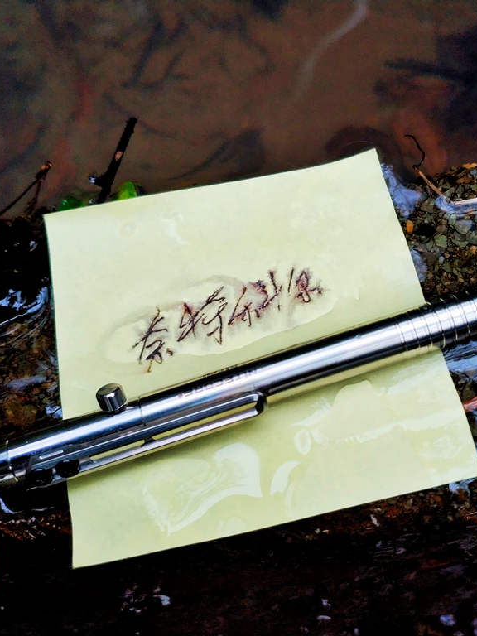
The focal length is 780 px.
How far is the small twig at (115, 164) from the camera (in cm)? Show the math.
Endpoints: (130, 117), (97, 203)
True span ≈ 2.1 cm
Span in pixels = √((130 − 97)² + (203 − 117)²) = 92 px
Depth = focal length × true span ÷ span in pixels = 780 × 2.1 ÷ 92 = 17.8 cm
